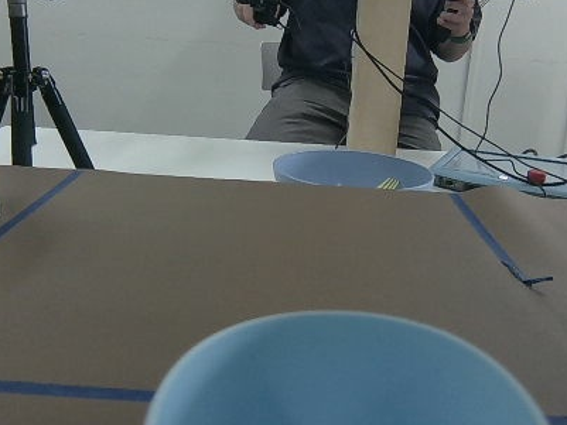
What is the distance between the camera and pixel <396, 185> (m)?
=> 0.86
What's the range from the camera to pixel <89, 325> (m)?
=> 0.39
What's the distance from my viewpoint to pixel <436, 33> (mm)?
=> 1558
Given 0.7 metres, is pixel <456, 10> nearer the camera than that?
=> No.
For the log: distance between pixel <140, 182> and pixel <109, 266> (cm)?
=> 21
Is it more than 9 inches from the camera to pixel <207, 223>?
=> Yes.
